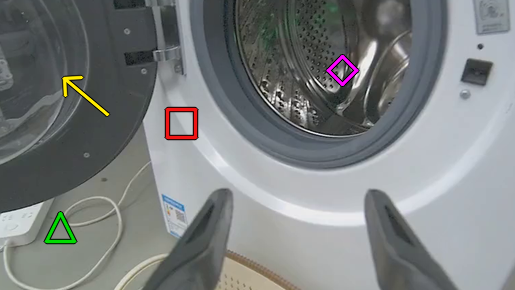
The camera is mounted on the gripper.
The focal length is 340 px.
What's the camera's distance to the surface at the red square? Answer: 0.571 m
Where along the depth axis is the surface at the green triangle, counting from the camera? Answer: 0.852 m
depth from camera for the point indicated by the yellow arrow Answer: 0.463 m
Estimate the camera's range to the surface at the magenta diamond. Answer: 0.764 m
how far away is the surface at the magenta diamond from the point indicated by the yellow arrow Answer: 0.542 m
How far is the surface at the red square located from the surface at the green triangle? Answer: 0.518 m
